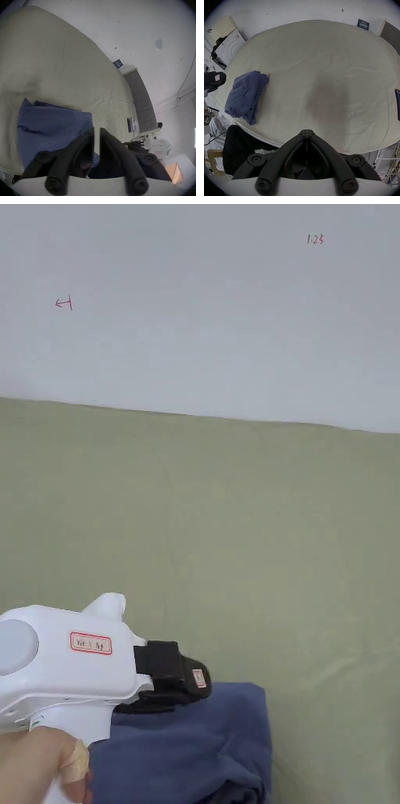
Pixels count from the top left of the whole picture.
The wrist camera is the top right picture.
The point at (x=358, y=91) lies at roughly 7.2 in from the camera.
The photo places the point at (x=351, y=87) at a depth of 7.5 in.
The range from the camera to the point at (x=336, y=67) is 8.8 in.
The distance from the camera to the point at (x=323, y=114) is 7.4 in.
